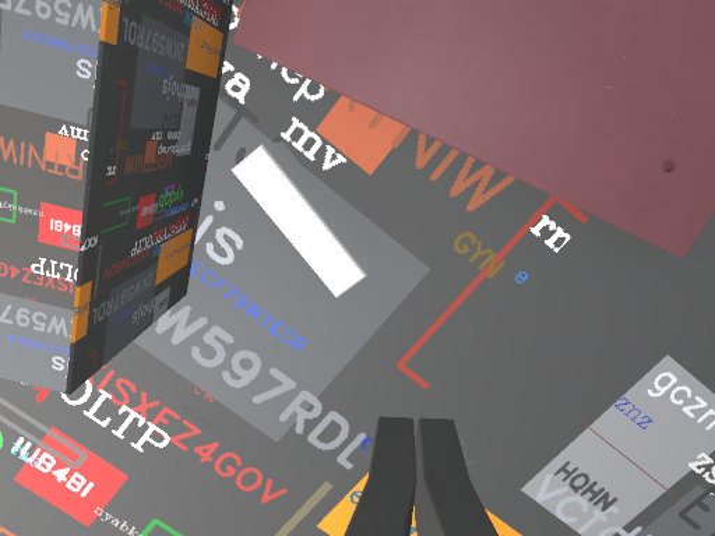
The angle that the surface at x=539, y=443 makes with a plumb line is 90°.
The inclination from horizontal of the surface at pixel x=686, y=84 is 0°.
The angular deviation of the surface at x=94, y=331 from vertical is 0°.
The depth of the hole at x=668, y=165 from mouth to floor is 0.005 metres.
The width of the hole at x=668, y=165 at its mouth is 0.005 metres.
